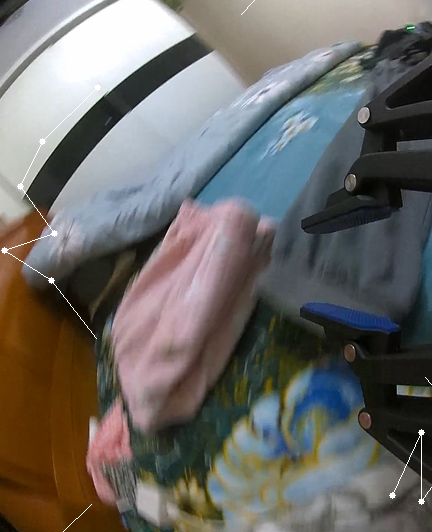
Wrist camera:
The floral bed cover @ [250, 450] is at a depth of 6.1 inches.
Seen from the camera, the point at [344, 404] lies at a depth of 5.1 inches.
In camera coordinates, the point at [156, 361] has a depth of 8.2 inches.
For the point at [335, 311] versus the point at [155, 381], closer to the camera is the point at [335, 311].
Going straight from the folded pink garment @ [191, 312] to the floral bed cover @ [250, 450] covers 5.6 inches.
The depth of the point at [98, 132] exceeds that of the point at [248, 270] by 48.0 inches.
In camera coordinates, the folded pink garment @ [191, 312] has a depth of 8.3 inches.
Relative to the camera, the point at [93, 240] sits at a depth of 22.2 inches.
